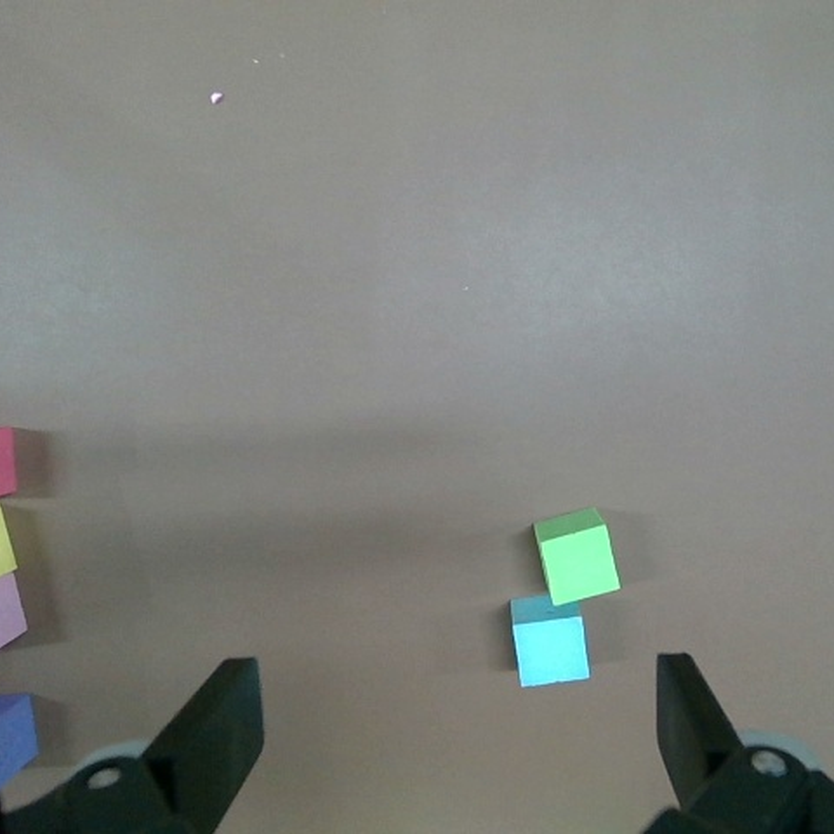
[request] is a 3 centimetres opening between the fingers too small for the green cube at pixel <577, 556>? (Y/N)
[reply] Y
[request] In the camera's frame, what displacement brings the green cube at pixel <577, 556> to where the light blue cube at pixel <549, 642> is? Give left/right, up/down and forward/back. I need it in centimetres.
[reply] 2.3 to the left, then 7.7 down, then 1.4 forward
